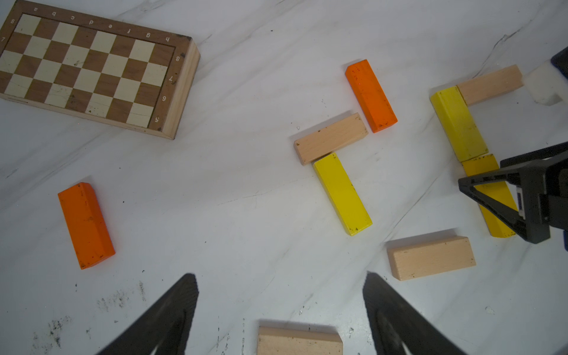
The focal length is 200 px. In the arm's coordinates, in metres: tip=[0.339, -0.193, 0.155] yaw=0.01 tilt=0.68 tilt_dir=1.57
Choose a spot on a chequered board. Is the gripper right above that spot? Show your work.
Chequered board: at (69, 65)
Where the gripper would land: (280, 245)
Error right in the picture ≈ -0.255 m
Error up in the picture ≈ 0.200 m
Picture right, in the arm's axes = (cos(yaw), sin(yaw)) = (cos(0.01), sin(0.01)) = (1.000, 0.010)
Picture up, in the arm's axes = (-sin(yaw), cos(yaw)) = (-0.010, 1.000)
Move = error right × picture right + error up × picture up = -0.255 × (1.000, 0.010) + 0.200 × (-0.010, 1.000) = (-0.257, 0.197) m
Target = tip + move = (0.339, -0.193) + (-0.257, 0.197) = (0.082, 0.004) m
Distance to move = √((-0.257)² + 0.197²) = 0.324 m
Lined up (within 0.02 m)? 0.324 ≥ 0.02, so no
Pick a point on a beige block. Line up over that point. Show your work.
Beige block: at (279, 342)
Where the gripper would land: (280, 245)
Error right in the picture ≈ -0.001 m
Error up in the picture ≈ -0.088 m
Picture right, in the arm's axes = (cos(yaw), sin(yaw)) = (cos(0.01), sin(0.01)) = (1.000, 0.010)
Picture up, in the arm's axes = (-sin(yaw), cos(yaw)) = (-0.010, 1.000)
Move = error right × picture right + error up × picture up = -0.001 × (1.000, 0.010) + (-0.088) × (-0.010, 1.000) = (0.000, -0.088) m
Target = tip + move = (0.339, -0.193) + (0.000, -0.088) = (0.339, -0.281) m
Distance to move = √(0.000² + (-0.088)²) = 0.088 m
Already lined up (within 0.02 m)? 0.088 ≥ 0.02, so no
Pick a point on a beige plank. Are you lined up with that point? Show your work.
Beige plank: at (430, 258)
Where the gripper would land: (280, 245)
Error right in the picture ≈ 0.167 m
Error up in the picture ≈ -0.012 m
Picture right, in the arm's axes = (cos(yaw), sin(yaw)) = (cos(0.01), sin(0.01)) = (1.000, 0.010)
Picture up, in the arm's axes = (-sin(yaw), cos(yaw)) = (-0.010, 1.000)
Move = error right × picture right + error up × picture up = 0.167 × (1.000, 0.010) + (-0.012) × (-0.010, 1.000) = (0.167, -0.010) m
Target = tip + move = (0.339, -0.193) + (0.167, -0.010) = (0.506, -0.203) m
Distance to move = √(0.167² + (-0.010)²) = 0.167 m
Lined up (within 0.02 m)? 0.167 ≥ 0.02, so no
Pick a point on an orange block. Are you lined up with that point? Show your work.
Orange block: at (77, 198)
Where the gripper would land: (280, 245)
Error right in the picture ≈ -0.233 m
Error up in the picture ≈ 0.050 m
Picture right, in the arm's axes = (cos(yaw), sin(yaw)) = (cos(0.01), sin(0.01)) = (1.000, 0.010)
Picture up, in the arm's axes = (-sin(yaw), cos(yaw)) = (-0.010, 1.000)
Move = error right × picture right + error up × picture up = -0.233 × (1.000, 0.010) + 0.050 × (-0.010, 1.000) = (-0.234, 0.048) m
Target = tip + move = (0.339, -0.193) + (-0.234, 0.048) = (0.105, -0.145) m
Distance to move = √((-0.234)² + 0.048²) = 0.239 m
Lined up (within 0.02 m)? 0.239 ≥ 0.02, so no
